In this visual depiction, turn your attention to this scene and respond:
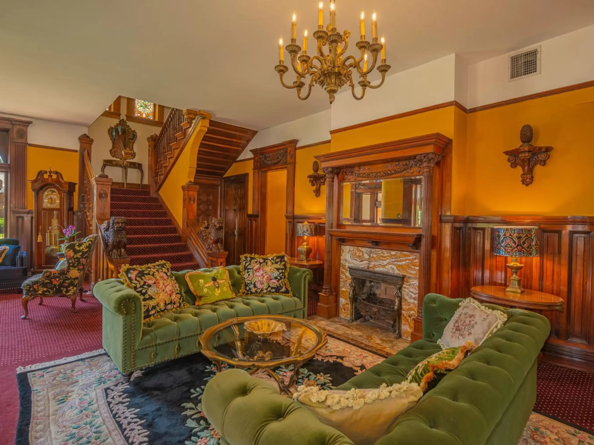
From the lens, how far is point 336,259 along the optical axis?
457 cm

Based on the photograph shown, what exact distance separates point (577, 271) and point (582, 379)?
94cm

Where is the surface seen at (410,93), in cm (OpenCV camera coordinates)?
(134, -151, 380)

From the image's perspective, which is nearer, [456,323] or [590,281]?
[456,323]

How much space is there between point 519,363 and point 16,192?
810cm

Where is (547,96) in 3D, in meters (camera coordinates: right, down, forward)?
(2.47, -1.24, 3.14)

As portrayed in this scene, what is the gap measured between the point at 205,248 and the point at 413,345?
381 centimetres

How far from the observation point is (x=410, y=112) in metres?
3.76

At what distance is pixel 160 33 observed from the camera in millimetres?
3245

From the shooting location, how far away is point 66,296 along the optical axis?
4.55 m

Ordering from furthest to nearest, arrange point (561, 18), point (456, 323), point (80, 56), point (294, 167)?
point (294, 167) → point (80, 56) → point (561, 18) → point (456, 323)

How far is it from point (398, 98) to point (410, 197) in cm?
122

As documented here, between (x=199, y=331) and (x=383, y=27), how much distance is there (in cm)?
327

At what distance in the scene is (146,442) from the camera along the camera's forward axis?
6.59 feet

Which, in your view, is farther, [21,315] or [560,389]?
[21,315]

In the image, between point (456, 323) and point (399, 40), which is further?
point (399, 40)

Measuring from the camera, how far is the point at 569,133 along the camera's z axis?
3034mm

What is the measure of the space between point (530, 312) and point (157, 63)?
4388mm

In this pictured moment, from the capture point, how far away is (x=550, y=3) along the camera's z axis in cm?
259

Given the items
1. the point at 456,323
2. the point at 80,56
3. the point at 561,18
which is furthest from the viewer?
the point at 80,56

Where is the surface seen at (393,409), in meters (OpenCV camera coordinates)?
(0.33, 0.63, 1.09)

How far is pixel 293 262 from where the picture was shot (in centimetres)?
511

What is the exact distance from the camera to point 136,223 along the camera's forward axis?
6068mm
